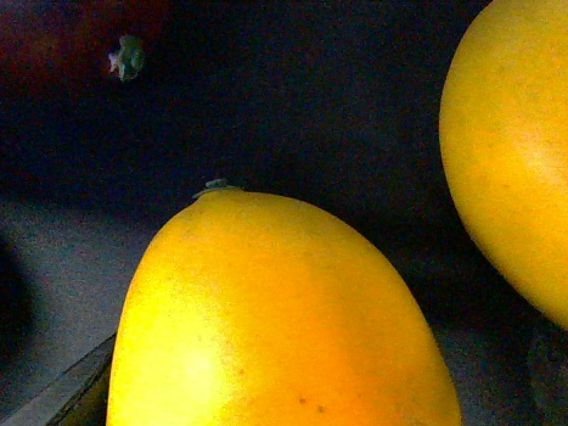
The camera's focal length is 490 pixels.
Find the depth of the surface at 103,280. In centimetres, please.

12.5

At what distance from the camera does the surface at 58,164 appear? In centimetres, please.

13.1

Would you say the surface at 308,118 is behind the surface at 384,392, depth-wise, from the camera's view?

yes

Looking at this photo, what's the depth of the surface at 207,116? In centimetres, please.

13.3

